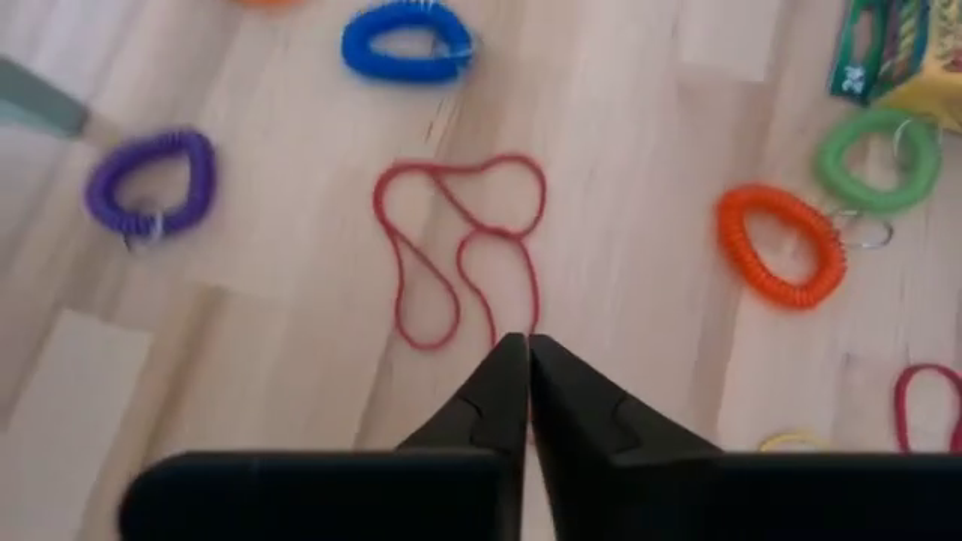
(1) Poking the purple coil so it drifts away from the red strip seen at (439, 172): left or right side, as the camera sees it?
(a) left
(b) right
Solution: b
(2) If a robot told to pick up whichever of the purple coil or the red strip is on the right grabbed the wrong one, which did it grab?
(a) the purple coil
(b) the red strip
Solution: a
